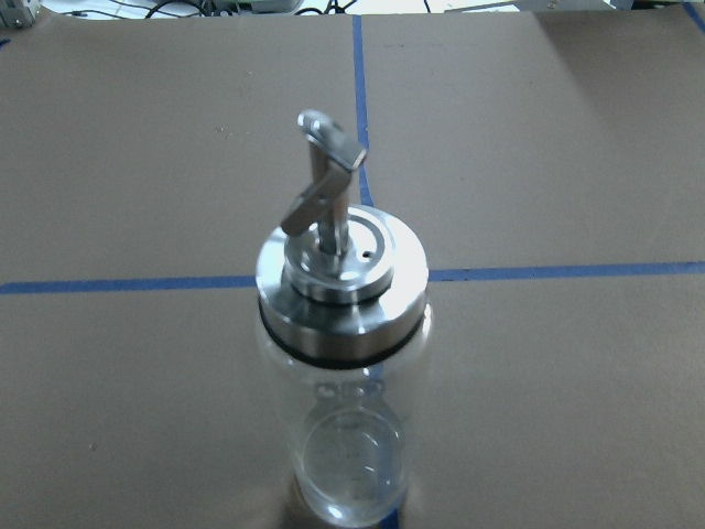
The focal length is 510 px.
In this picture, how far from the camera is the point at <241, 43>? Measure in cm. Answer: The depth is 56.9 centimetres.
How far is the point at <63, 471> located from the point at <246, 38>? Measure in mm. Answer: I get 477 millimetres.
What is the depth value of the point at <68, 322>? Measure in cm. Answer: Close to 33.3 centimetres.
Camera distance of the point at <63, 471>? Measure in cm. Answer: Roughly 27.1 centimetres from the viewpoint.
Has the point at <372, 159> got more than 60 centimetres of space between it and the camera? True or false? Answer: False
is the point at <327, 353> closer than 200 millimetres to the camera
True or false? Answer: True
